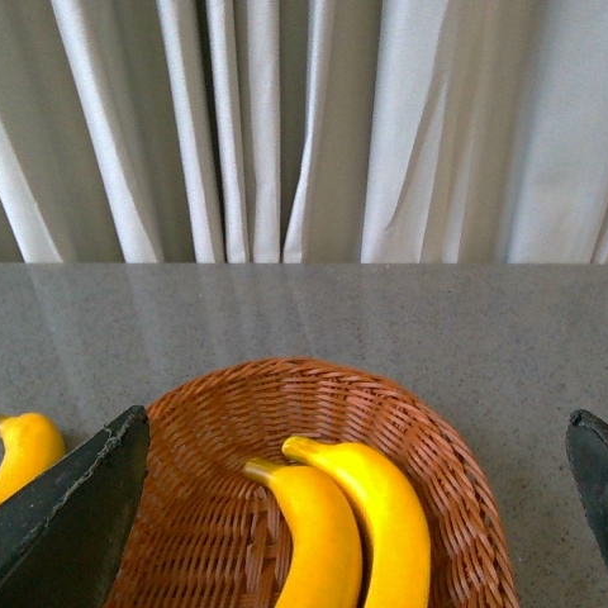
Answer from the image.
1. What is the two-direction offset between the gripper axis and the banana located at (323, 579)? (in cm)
left: 0.5, down: 17.4
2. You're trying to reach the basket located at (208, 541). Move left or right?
left
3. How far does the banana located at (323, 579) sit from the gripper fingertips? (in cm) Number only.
18.9
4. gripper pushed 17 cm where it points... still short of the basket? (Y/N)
N
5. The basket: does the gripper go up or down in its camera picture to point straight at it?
down
